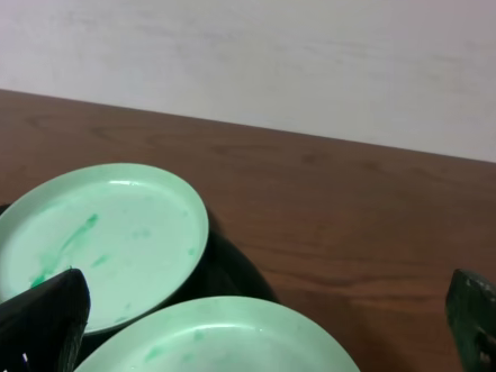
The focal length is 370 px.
The back plate @ (x=96, y=243) right of the gripper? (Y/N)
N
How far should I advance the hand so its fingertips are level with the tray @ (x=236, y=271)?
roughly 17.4 cm
how far away is the back plate @ (x=96, y=243) from the camera in this shot
roughly 31.8 cm
Which way, and how far, should the hand shift sideways to be centered on the tray @ (x=236, y=271)?
left by 2.2 cm
